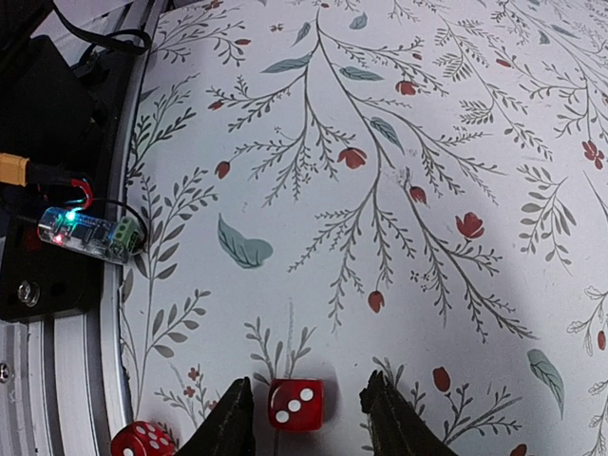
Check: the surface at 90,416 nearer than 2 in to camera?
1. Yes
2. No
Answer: 2
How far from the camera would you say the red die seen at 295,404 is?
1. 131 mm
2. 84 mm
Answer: 2
